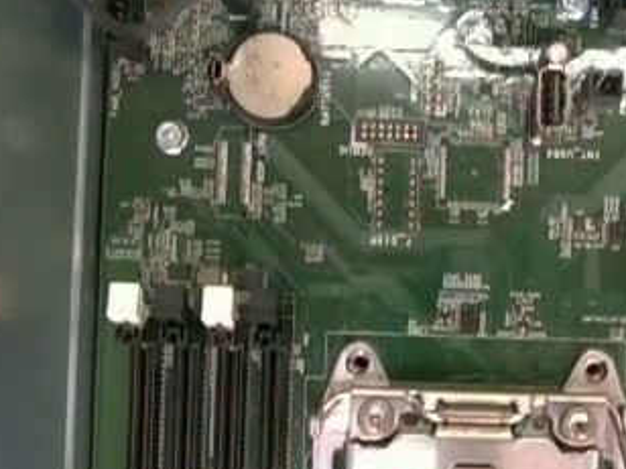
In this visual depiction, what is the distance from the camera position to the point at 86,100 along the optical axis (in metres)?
0.199

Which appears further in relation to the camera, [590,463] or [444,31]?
[444,31]

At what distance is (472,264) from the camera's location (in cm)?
18.8

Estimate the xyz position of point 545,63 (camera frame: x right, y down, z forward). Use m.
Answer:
(0.052, -0.039, 0.180)

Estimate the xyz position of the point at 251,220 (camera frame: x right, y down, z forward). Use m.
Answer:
(-0.014, -0.003, 0.197)

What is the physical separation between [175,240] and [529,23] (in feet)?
0.325

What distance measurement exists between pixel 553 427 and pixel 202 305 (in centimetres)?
8.3

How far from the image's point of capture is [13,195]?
16.9cm

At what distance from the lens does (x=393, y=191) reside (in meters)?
0.192

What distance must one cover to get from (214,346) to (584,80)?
10.6 cm

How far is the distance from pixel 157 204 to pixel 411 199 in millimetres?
60

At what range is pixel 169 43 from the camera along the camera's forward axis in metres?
0.205

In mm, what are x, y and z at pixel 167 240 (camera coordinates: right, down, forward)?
(-34, 2, 200)

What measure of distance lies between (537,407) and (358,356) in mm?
43

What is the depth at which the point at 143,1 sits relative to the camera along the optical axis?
20.5 cm

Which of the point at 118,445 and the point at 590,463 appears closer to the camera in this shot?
the point at 590,463

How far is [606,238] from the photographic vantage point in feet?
0.602

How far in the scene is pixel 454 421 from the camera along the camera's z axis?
179 mm

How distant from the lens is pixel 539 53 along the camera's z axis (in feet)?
0.624
